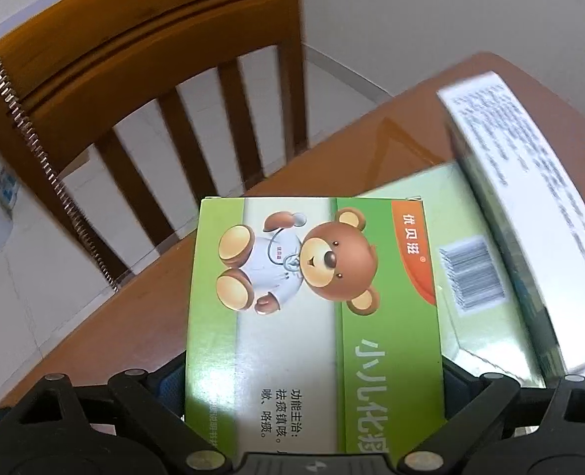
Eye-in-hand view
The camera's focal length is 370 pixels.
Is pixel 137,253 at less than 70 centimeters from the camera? nope
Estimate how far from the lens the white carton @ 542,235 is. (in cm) 11.8
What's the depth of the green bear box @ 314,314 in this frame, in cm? 11.1
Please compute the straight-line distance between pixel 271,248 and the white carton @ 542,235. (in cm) 10.2
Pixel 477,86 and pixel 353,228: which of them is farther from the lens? pixel 477,86
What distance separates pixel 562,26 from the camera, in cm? 65.5
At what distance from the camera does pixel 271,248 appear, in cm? 12.0
